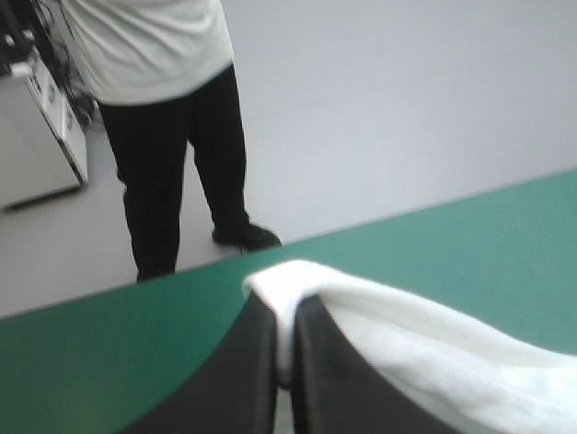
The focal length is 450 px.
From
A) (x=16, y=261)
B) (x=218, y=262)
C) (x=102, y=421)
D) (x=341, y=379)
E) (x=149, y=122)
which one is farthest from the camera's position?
(x=16, y=261)

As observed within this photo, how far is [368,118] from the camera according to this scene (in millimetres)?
1869

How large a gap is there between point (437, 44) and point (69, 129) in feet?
5.65

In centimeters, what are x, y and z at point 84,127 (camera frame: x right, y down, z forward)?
(-93.4, -41.0, 206.9)

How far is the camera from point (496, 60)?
2051 mm

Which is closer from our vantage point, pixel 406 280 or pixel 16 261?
pixel 406 280

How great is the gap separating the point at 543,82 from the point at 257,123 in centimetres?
120.8

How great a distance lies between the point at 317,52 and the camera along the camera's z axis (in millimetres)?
2290

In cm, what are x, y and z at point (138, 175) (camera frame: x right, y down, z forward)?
(-35.4, -9.8, 107.0)

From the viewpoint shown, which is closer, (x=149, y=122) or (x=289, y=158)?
(x=149, y=122)

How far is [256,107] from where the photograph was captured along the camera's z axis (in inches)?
79.46

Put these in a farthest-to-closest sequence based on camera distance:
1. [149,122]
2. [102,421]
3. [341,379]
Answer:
[149,122] → [102,421] → [341,379]

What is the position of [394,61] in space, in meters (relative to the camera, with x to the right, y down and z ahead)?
(0.503, -0.741, 2.144)

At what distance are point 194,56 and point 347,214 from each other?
80.0 centimetres

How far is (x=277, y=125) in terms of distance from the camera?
190.6cm

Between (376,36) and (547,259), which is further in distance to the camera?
(376,36)

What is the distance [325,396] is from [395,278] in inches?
25.55

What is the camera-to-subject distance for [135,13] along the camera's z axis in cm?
79.6

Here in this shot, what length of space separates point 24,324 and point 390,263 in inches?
22.37

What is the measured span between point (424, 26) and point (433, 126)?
2.816 feet

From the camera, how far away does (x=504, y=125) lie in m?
1.75

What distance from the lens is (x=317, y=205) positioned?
5.174 feet

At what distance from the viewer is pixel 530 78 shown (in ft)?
6.34
